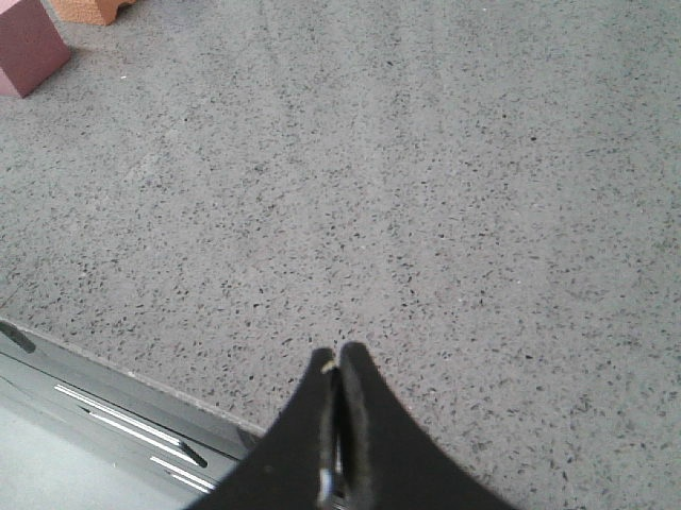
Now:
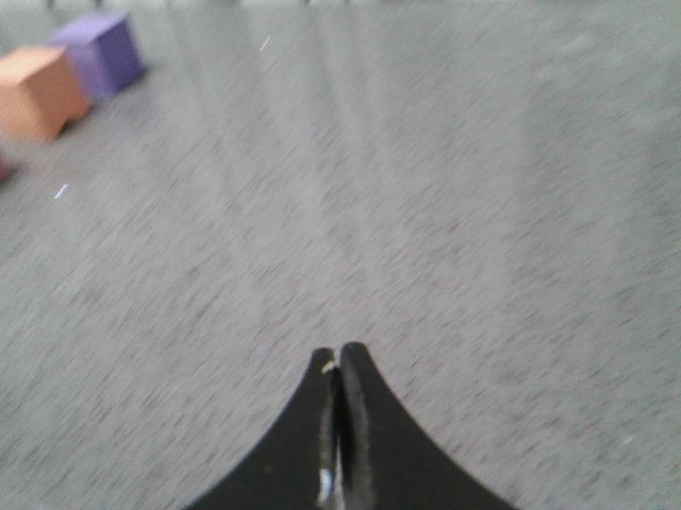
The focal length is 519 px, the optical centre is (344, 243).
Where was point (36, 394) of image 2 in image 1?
[117, 273]
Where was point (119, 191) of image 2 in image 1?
[180, 82]
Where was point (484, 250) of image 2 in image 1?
[562, 163]
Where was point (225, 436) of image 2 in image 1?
[299, 323]
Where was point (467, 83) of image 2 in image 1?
out of view
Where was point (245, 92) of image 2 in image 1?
out of view
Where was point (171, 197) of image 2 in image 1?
[233, 90]
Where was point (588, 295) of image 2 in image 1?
[670, 216]
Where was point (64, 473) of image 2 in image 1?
[150, 345]
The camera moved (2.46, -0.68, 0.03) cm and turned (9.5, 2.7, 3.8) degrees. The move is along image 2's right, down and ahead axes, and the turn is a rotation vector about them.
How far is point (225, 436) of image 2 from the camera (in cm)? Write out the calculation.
Match in image 1: (299, 323)
Lens distortion: small
Corrected for the turn = (299, 323) rotated by (-9.5, -2.7, -3.8) degrees = (280, 419)
Disparity in x = 280 − 225 = 55 px
Pixels from centre = 280 − 344 = -64 px
Depth = (focal length × move right − pixels from centre × move ahead) / disparity = (519 × 2.46 − (-64) × 0.03) / 55 = (1276.74 − (-1.92)) / 55 = 1278.66 / 55 = 23.2 cm
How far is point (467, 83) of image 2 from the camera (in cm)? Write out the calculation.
Match in image 1: out of view, so can't triangulate
Estimated depth ≈ 46.3 cm
